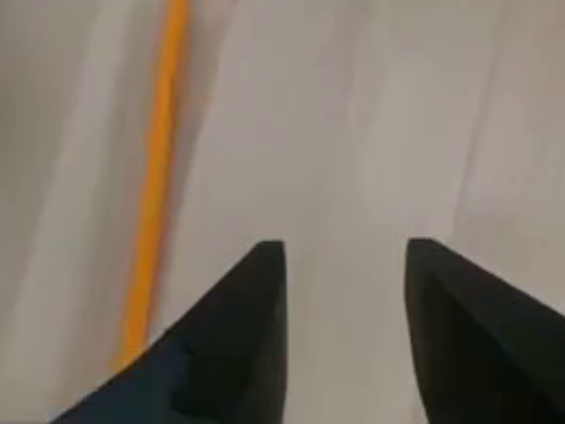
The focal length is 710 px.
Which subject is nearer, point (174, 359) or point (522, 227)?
point (174, 359)

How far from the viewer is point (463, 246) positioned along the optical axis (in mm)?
253

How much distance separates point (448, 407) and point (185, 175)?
0.18 meters

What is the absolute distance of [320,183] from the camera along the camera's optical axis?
254mm

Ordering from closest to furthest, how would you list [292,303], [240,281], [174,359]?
[174,359], [240,281], [292,303]

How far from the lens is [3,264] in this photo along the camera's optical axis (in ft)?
0.83

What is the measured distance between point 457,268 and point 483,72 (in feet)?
0.58

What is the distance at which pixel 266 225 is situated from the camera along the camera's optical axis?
0.25 metres

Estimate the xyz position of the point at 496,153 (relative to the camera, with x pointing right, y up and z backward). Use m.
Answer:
(0.077, 0.021, -0.255)

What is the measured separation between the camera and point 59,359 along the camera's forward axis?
0.822ft

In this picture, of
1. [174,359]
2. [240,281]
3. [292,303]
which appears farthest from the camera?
[292,303]

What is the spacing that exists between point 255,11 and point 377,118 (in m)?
0.06

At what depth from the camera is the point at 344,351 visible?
25.1 centimetres

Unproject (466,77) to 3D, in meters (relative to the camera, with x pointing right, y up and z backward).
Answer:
(0.067, 0.049, -0.256)

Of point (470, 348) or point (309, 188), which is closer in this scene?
point (470, 348)

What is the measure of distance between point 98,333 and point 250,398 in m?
0.20

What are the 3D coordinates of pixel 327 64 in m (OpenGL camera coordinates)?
(0.016, 0.054, -0.257)

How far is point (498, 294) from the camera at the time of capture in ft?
0.29

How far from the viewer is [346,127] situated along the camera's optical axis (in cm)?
25.5

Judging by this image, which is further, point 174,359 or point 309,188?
point 309,188

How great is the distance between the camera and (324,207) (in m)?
0.25

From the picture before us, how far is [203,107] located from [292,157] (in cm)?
3.7

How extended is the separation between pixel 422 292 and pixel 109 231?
0.17 meters
